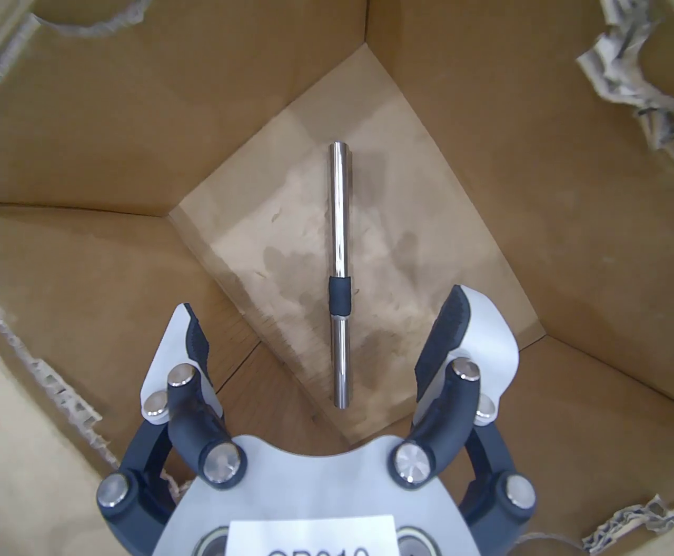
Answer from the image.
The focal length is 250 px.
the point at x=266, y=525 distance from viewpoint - 2.0 in
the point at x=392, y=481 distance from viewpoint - 2.3 in
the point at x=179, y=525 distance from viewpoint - 2.1 in
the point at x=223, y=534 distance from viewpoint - 2.1 in
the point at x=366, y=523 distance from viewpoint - 2.1 in
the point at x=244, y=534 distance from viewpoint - 2.0 in
